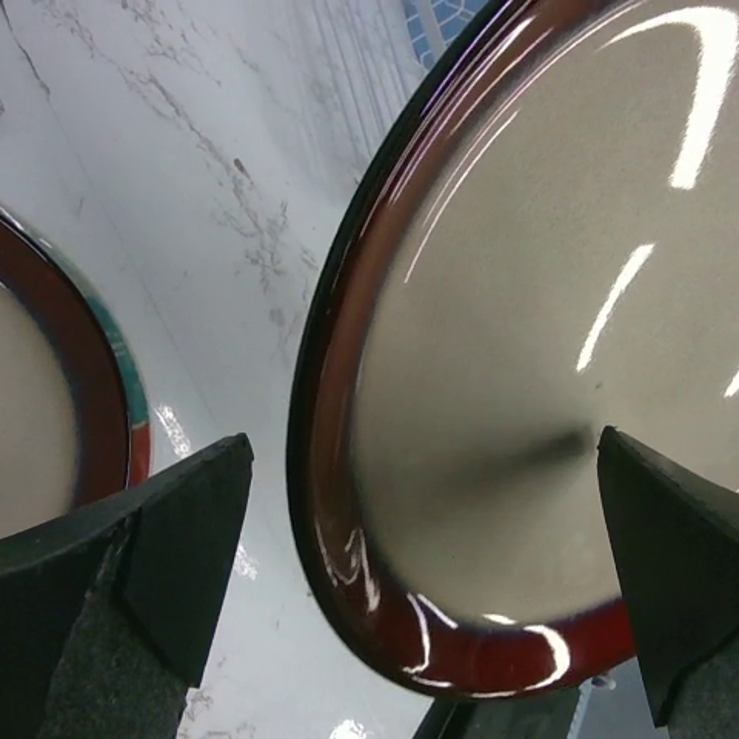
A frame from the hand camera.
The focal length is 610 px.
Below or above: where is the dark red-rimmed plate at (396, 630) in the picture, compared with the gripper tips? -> below
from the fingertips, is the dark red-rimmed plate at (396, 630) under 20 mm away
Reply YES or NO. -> NO
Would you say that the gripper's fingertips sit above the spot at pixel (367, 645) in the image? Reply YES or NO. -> YES
